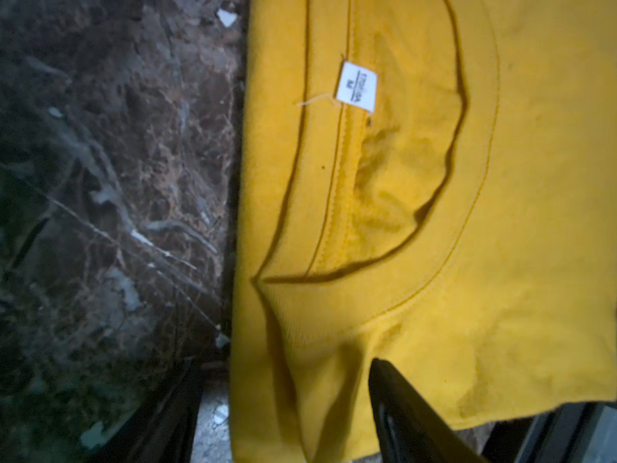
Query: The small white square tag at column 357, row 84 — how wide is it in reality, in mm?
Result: Around 15 millimetres, I'd say.
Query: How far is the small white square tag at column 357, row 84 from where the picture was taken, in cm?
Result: I'd say 10.1 centimetres.
